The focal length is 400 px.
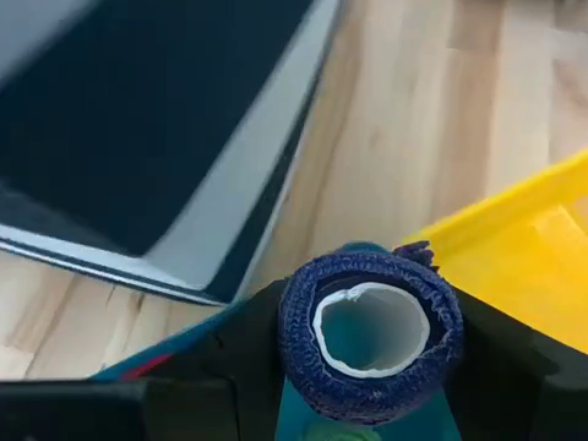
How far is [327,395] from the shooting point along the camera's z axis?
0.239 ft

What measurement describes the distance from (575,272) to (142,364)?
26.1 centimetres

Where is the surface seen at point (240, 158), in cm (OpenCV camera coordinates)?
(-1.9, -2.3, 14.7)

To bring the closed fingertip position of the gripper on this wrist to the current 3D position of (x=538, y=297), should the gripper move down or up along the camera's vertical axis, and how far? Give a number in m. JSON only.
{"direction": "down", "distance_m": 0.029}

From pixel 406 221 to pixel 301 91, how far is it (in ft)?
0.408

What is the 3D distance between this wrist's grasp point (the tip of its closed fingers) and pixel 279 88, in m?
0.090

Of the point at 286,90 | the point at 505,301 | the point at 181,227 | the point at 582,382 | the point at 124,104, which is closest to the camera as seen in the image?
the point at 582,382

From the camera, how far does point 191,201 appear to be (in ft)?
0.403

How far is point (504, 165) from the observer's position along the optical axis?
28.3cm

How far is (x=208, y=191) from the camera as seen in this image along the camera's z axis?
131mm

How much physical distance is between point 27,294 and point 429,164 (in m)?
0.295

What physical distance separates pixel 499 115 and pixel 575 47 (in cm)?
10.6

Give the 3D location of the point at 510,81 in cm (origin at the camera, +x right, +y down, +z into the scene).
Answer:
(17.9, -11.5, 31.4)

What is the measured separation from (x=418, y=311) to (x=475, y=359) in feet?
0.046

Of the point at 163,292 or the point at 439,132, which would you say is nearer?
the point at 163,292

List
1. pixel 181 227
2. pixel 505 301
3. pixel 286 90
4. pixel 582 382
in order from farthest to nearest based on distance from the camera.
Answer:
pixel 505 301, pixel 286 90, pixel 181 227, pixel 582 382

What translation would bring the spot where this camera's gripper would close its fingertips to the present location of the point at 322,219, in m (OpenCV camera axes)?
(0.002, -0.021, 0.172)

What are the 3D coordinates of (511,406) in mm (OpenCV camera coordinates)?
(36, 31, 63)

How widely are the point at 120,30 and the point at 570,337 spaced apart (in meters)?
0.277

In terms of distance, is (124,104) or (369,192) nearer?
(124,104)

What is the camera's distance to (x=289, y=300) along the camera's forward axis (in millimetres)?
83

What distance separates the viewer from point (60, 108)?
6.4 centimetres

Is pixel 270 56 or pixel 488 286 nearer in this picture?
pixel 270 56

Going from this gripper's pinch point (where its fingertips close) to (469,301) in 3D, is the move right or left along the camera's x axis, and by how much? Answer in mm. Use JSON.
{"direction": "right", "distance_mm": 21}

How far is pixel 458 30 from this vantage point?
0.341 m

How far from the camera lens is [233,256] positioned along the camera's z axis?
194mm

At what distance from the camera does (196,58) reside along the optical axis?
0.300ft
